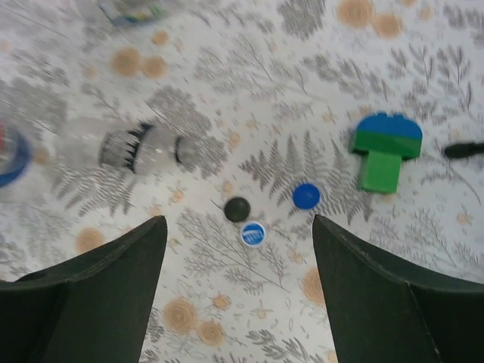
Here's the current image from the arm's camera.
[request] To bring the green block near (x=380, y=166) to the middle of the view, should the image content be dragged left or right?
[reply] left
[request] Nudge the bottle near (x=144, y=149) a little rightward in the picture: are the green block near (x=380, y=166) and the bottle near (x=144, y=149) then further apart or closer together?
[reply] closer together
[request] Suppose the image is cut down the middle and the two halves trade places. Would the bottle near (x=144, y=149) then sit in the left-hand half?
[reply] no
